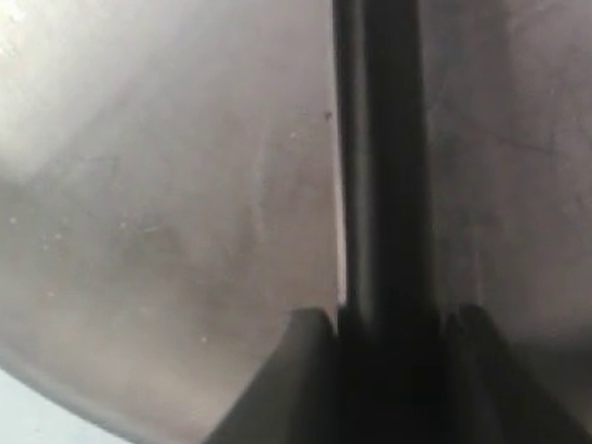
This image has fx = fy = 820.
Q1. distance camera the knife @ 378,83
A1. Looks like 4.6 inches.

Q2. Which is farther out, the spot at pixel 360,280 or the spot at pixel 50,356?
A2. That's the spot at pixel 50,356.

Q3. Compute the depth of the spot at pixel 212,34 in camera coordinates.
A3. The spot at pixel 212,34 sits about 5.7 inches away.

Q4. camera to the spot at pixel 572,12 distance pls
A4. The camera is 4.9 inches from the spot at pixel 572,12.

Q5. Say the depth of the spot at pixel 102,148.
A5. The depth is 6.1 inches.

